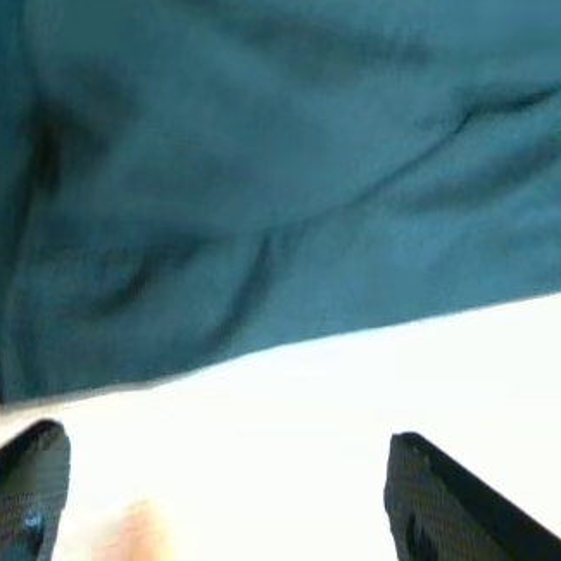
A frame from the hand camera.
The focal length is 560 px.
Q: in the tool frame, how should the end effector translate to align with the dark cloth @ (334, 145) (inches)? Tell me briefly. Adjust 1.7 inches right and 0.3 inches up.
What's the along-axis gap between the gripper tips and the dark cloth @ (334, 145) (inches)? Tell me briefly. About 6.3 inches, forward only.
